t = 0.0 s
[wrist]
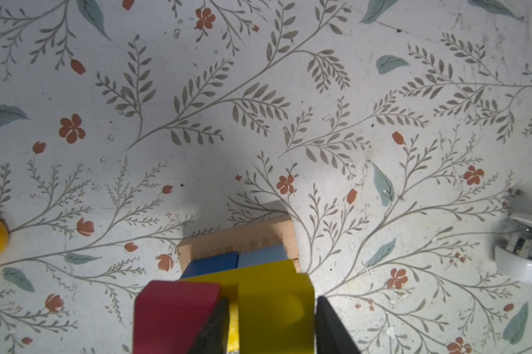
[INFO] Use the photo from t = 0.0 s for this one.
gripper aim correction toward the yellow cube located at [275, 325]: Right 2 mm and down 0 mm.
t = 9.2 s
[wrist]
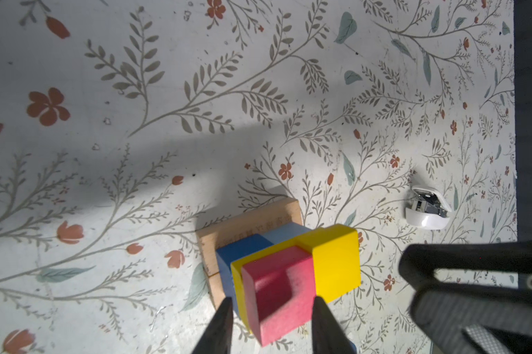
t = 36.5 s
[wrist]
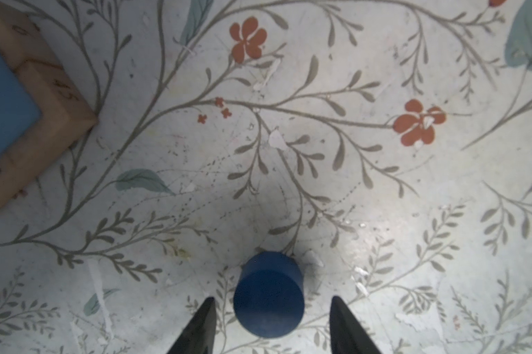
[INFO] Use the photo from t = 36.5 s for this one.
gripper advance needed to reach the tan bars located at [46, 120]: 29 mm.
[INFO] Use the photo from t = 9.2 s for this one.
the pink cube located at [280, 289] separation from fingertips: 9 mm.
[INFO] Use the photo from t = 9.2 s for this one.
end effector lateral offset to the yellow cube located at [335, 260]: Right 32 mm.
